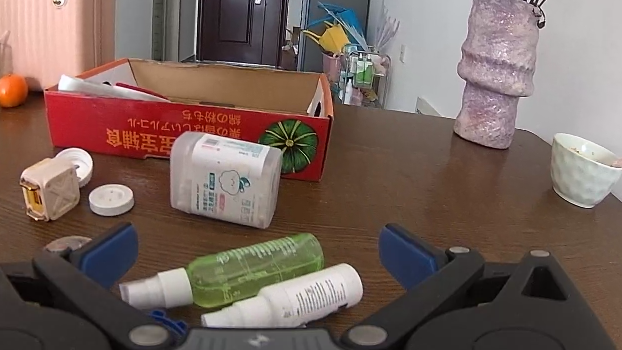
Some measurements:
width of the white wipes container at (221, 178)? My estimate is 8.5 cm.
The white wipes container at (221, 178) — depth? 28.0 cm.
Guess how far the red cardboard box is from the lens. Close to 58.4 cm.
